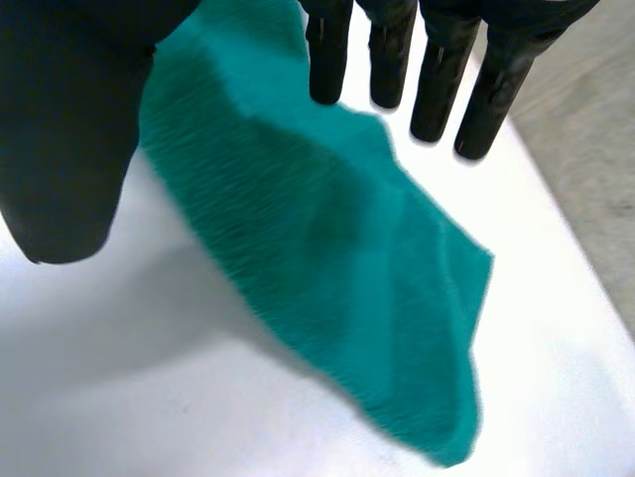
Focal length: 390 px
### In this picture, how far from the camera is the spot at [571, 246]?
57.1 cm

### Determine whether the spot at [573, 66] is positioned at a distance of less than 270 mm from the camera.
no

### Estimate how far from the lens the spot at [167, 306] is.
16.7 cm

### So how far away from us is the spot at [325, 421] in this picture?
19.0 cm

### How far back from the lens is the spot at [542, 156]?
63.0 cm

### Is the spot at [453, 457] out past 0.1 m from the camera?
yes

